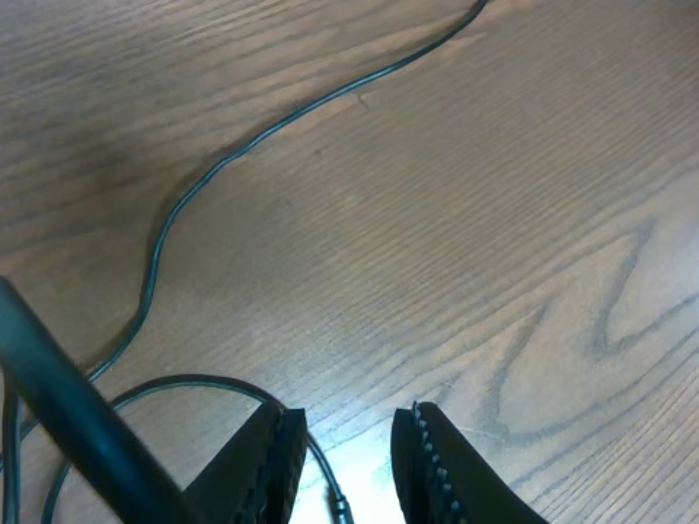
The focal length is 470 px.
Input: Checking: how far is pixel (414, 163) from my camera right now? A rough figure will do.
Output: 0.31 metres
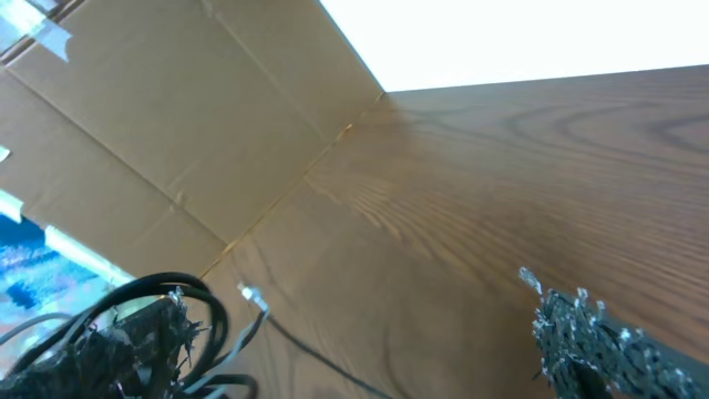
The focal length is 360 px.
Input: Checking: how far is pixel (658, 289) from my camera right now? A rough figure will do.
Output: 0.28 metres
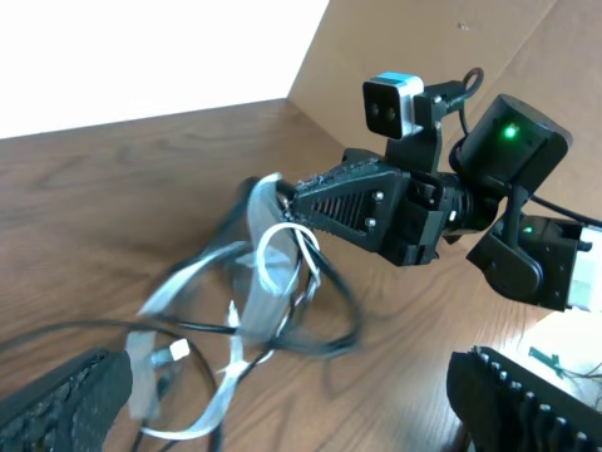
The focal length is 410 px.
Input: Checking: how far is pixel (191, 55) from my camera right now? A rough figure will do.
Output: 0.73 metres
